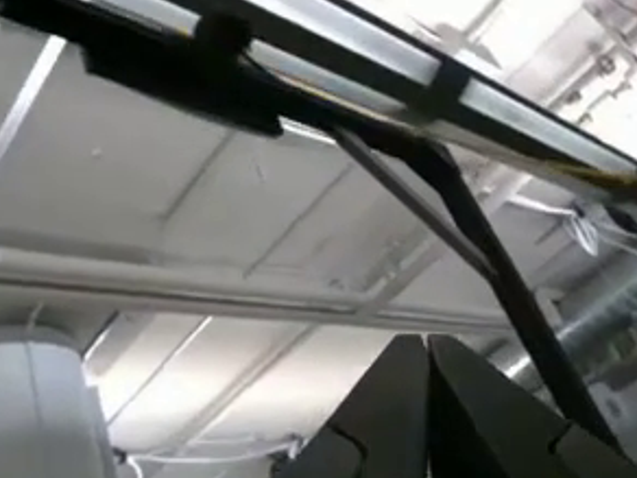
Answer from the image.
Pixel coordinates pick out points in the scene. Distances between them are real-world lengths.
Prompt: Length of the straight line joining the spot at (430, 252) and the spot at (411, 55)? Round it. Tell me briefly.
Response: approx 2.1m

Prompt: Now determine: the spot at (182, 84) or the spot at (546, 129), which is farther from the camera? Tell me briefly.
Response: The more distant is the spot at (546, 129).

Prompt: Tell me how far into the scene the spot at (411, 55) sits, measured from the camera. Round it. Tell me briefly.
Response: Estimated at 1.6m.

Prompt: Check whether the distance from the camera to the spot at (448, 225) is below 2m.
Response: yes

Prompt: depth of the spot at (430, 252)
Round it. Tell me briefly.
Response: Estimated at 3.6m.

Prompt: From the spot at (182, 84), how far is the spot at (201, 372)? Round it. Tell me briefly.
Response: I get 3.4m.

